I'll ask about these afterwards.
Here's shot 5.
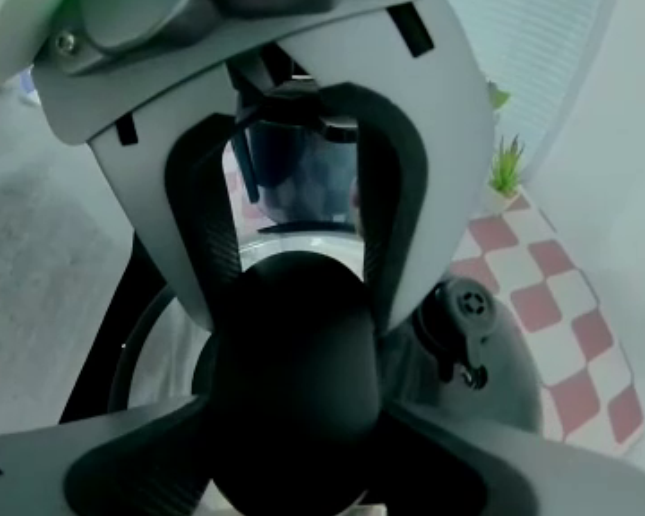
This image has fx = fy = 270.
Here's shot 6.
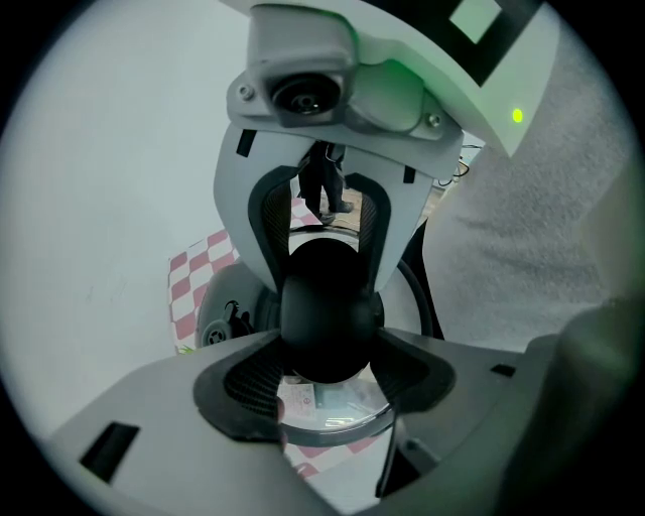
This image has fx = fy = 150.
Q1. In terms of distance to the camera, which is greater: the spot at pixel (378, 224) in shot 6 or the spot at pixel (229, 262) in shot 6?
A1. The spot at pixel (229, 262) in shot 6.

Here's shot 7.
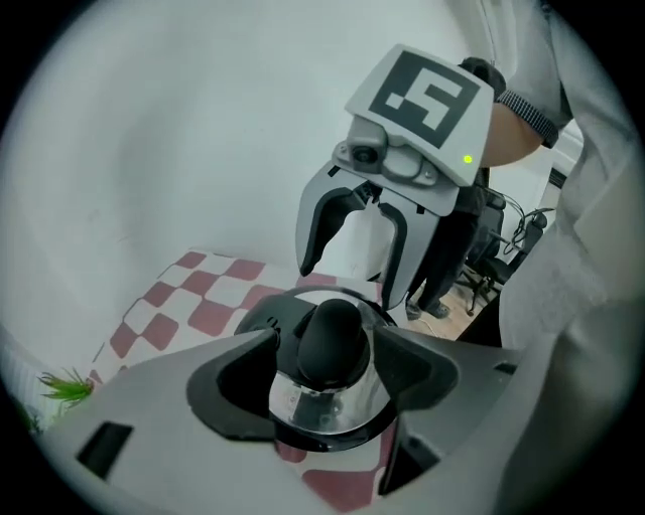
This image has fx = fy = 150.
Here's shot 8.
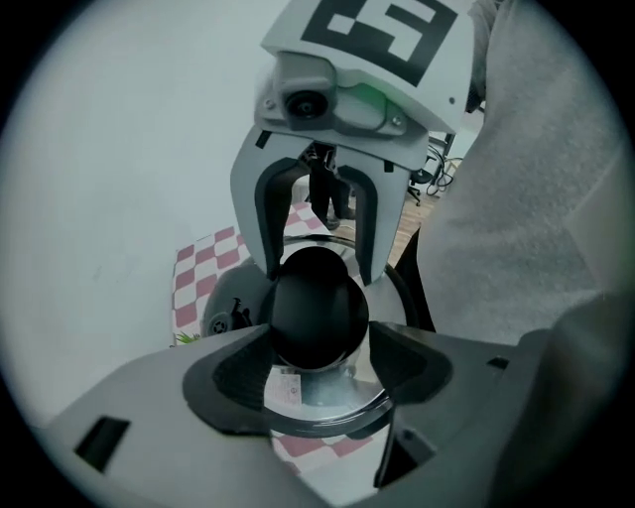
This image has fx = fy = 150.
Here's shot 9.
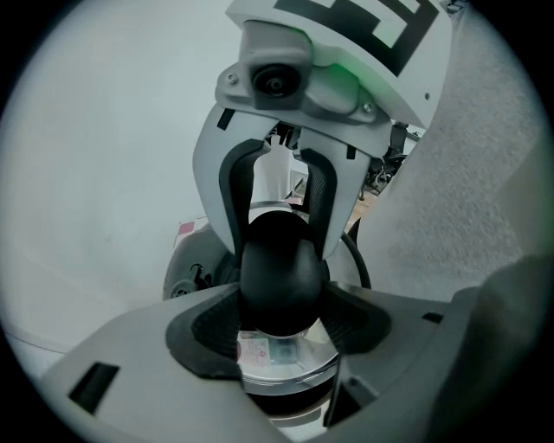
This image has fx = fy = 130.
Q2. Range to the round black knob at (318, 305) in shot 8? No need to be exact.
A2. ~7cm.

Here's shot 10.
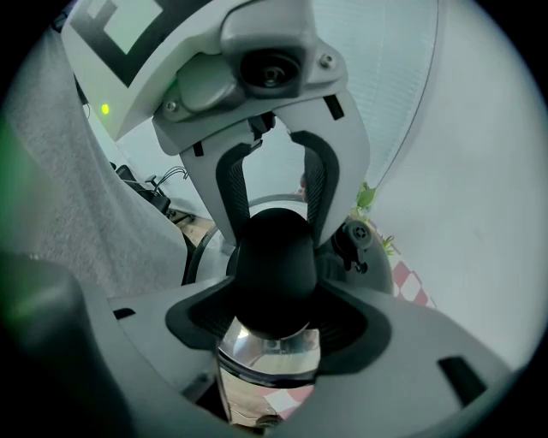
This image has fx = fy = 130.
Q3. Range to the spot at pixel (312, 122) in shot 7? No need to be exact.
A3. ~38cm.

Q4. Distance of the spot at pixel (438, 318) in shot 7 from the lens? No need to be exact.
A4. ~108cm.

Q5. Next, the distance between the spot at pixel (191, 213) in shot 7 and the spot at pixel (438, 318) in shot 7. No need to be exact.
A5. ~170cm.

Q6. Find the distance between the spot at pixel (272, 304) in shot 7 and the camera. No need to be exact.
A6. ~20cm.

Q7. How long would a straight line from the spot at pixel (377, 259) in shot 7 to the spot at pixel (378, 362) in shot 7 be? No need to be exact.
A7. ~118cm.

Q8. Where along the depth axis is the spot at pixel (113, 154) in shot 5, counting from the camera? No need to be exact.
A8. ~6cm.

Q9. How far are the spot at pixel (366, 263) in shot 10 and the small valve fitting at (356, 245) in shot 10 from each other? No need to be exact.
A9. ~2cm.

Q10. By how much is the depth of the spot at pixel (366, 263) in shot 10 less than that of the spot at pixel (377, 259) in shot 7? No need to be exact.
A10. 108cm.

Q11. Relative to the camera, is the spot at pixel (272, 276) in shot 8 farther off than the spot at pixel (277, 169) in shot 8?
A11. Yes.

